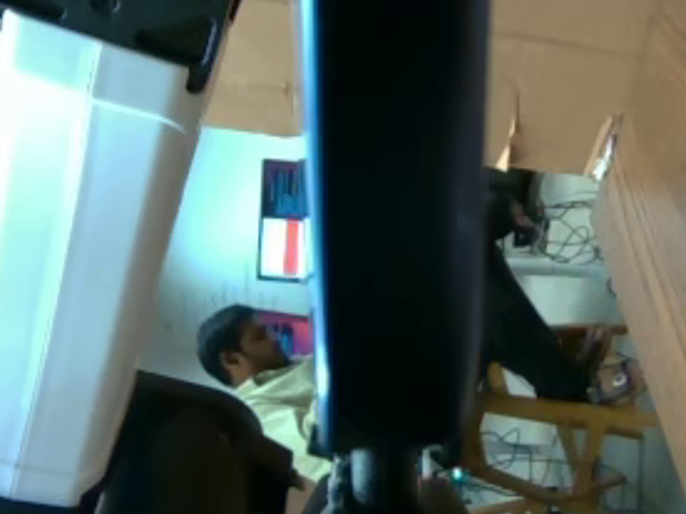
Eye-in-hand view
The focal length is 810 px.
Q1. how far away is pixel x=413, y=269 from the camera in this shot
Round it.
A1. Its depth is about 6 cm.

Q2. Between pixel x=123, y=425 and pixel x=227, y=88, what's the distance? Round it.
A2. That's roughly 51 cm.

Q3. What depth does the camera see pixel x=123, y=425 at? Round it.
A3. Its depth is about 34 cm.

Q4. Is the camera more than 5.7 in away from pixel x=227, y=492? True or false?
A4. True.

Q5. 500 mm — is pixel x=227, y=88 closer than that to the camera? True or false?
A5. False.

